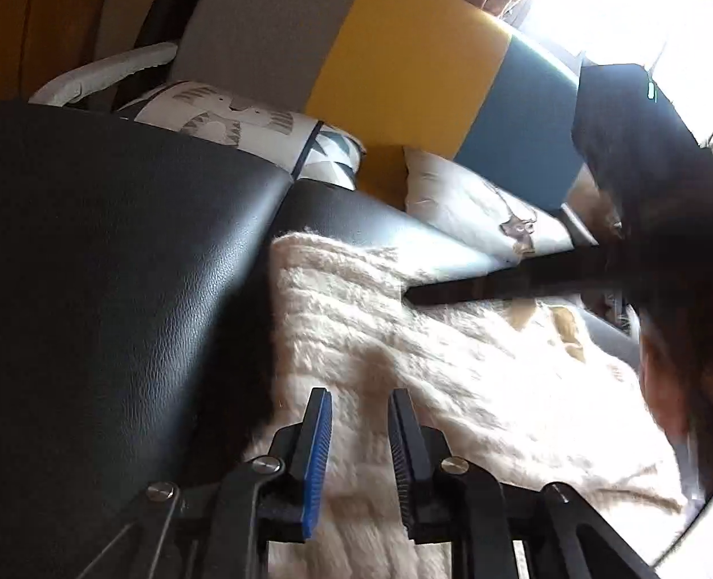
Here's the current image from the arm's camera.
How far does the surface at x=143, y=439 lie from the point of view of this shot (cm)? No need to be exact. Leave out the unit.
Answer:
13
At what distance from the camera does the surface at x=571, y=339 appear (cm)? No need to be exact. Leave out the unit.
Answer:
31
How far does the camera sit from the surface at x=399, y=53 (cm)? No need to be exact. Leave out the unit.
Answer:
69
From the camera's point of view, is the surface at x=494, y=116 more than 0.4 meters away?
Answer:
Yes
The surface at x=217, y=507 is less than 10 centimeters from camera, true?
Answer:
Yes
